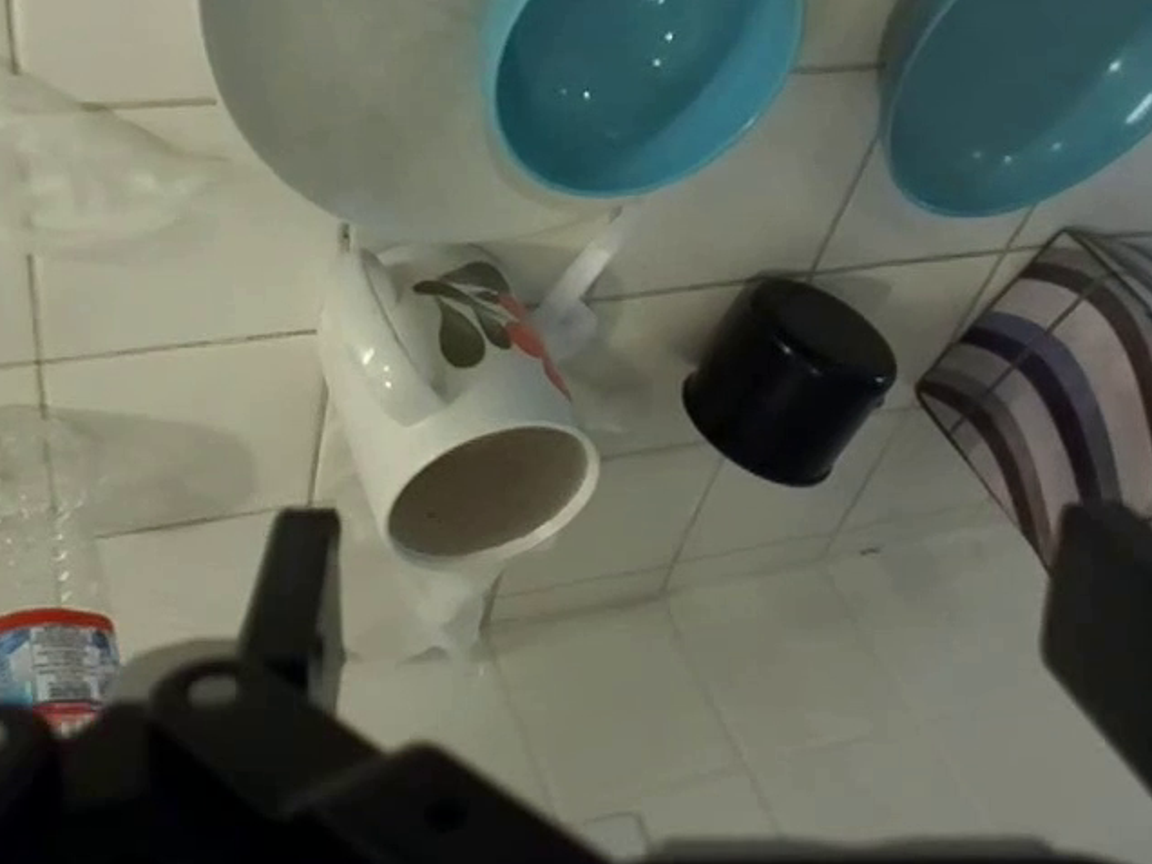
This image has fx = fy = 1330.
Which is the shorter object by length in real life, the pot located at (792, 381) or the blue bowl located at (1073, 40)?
the pot
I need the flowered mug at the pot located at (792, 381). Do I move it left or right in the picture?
right
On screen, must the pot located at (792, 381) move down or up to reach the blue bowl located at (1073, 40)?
up
